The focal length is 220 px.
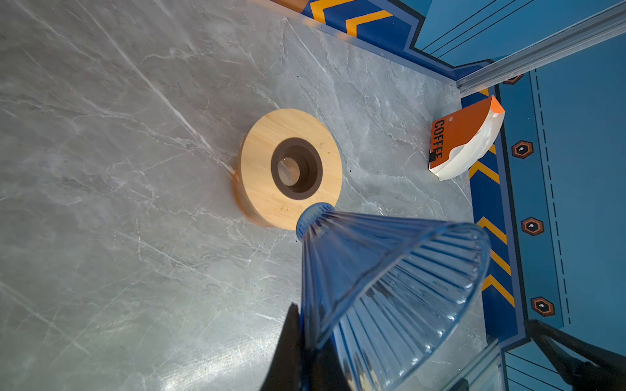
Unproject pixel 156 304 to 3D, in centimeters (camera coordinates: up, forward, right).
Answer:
(-11.7, 24.1, -16.3)

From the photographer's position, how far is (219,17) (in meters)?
0.302

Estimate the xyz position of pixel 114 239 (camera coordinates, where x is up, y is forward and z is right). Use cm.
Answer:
(-4.7, 22.7, -19.7)

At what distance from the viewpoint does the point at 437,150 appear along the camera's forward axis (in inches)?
20.71

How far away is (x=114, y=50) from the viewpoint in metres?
0.239

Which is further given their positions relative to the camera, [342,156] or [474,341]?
[474,341]

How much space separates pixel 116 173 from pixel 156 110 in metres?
0.079

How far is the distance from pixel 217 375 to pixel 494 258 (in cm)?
78.7

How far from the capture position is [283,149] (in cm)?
22.3

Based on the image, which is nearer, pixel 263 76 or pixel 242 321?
pixel 242 321

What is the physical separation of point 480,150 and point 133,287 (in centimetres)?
64.1

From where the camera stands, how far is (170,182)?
10.10 inches

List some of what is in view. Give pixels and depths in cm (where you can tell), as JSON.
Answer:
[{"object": "blue ribbed dripper", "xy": [383, 270]}, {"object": "wooden-topped stand", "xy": [291, 166], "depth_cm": 25.0}]

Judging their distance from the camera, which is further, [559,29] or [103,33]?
[559,29]

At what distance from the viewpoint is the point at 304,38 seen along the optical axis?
375 mm

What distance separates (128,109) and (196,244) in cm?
16.0

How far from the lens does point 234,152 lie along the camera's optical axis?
0.978 ft

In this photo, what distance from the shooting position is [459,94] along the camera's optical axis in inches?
26.18
